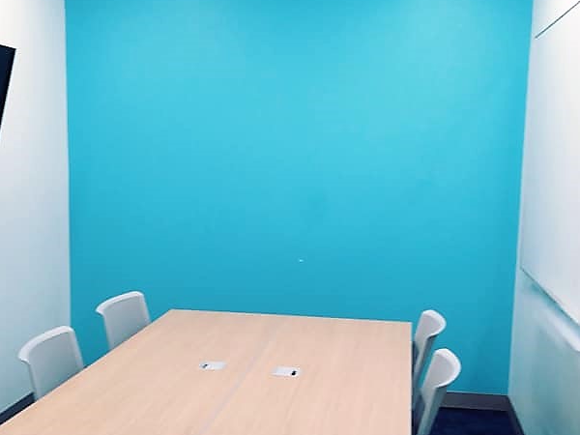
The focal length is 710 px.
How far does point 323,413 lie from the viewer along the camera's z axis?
2.34 meters

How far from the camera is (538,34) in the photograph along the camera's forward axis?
4.08m

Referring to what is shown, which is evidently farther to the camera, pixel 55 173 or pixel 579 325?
pixel 55 173

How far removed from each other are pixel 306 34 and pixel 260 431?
295 centimetres

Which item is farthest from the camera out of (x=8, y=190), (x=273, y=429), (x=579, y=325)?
(x=8, y=190)

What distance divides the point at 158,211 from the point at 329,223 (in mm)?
1135

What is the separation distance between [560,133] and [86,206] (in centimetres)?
296

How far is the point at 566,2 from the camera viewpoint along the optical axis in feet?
11.1

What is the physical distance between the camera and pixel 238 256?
15.3 ft

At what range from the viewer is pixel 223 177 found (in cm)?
462

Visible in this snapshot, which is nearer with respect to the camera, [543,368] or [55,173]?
[543,368]

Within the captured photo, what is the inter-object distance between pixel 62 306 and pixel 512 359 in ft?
9.68

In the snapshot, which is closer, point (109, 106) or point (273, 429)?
point (273, 429)

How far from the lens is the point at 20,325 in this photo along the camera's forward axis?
418cm

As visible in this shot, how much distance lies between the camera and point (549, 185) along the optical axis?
358 centimetres

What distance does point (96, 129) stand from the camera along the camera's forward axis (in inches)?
185

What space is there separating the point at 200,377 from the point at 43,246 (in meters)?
2.19

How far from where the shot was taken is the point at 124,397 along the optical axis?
2428 mm

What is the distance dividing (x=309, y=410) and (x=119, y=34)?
124 inches

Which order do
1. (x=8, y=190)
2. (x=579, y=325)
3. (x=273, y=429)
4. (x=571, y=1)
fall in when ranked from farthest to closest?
(x=8, y=190) > (x=571, y=1) > (x=579, y=325) > (x=273, y=429)

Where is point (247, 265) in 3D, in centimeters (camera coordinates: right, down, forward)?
(-28, 32, 465)

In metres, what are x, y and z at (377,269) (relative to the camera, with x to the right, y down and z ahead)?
(0.56, 0.33, 4.55)

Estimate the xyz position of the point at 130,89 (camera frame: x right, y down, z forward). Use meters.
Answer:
(-1.04, -0.83, 4.65)
